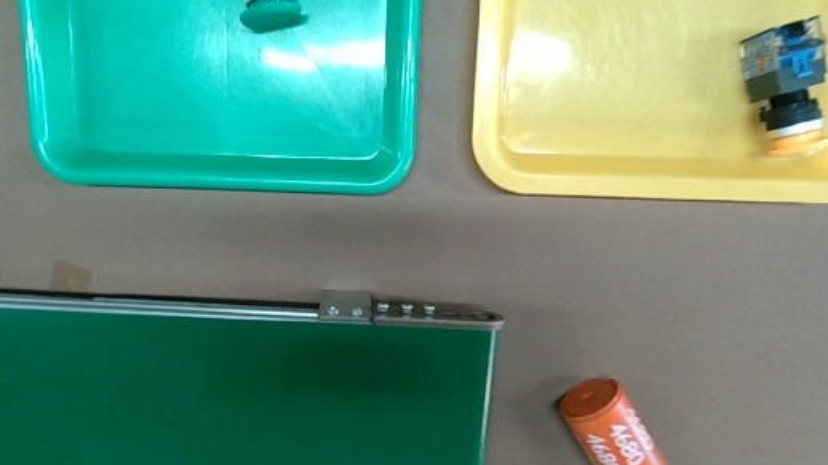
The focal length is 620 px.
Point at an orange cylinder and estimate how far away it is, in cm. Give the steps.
Location: (598, 411)
Endpoints: (590, 457), (643, 424)
Apparent size = sqrt((643 - 590)^2 + (457 - 424)^2) = 62 px
True size: about 4.3 cm
Distance = focal length * true size / apparent size = 620 * 4.3 / 62 = 43.0 cm
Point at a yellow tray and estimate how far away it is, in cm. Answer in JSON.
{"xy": [622, 0], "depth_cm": 39.3}
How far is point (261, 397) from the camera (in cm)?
39.6
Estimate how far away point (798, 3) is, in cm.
39.0
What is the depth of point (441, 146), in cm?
42.1
